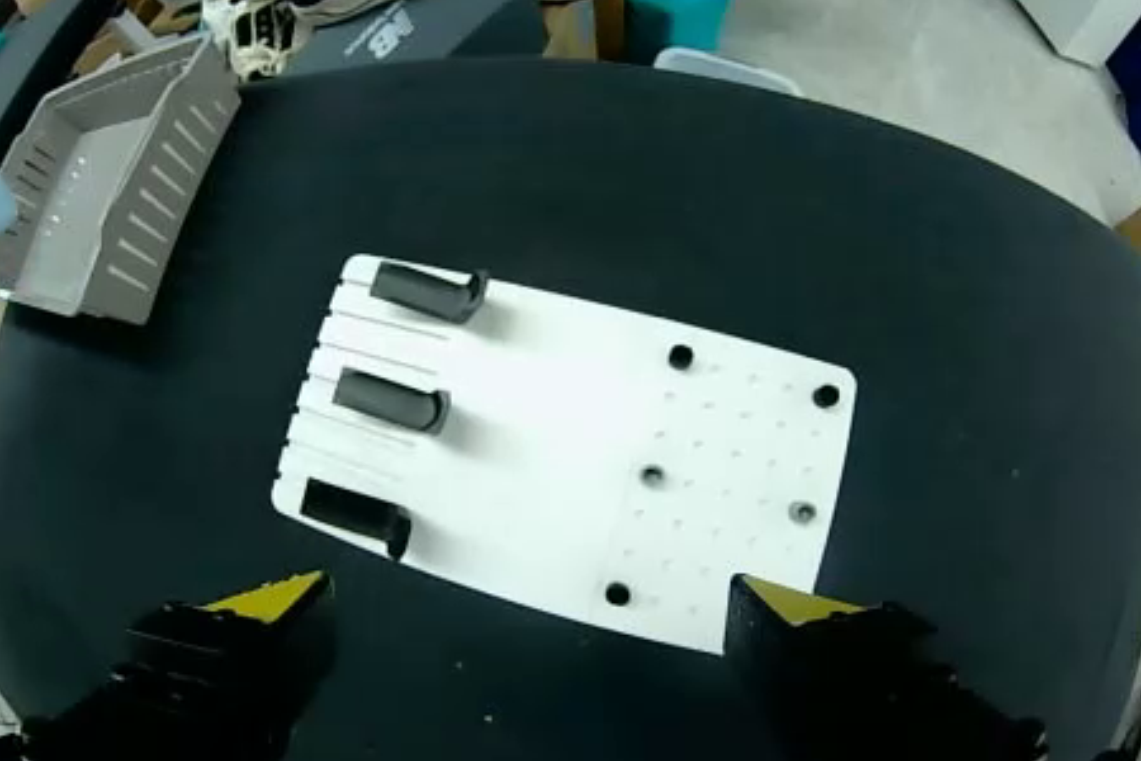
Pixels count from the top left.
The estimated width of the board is 16.0 cm.
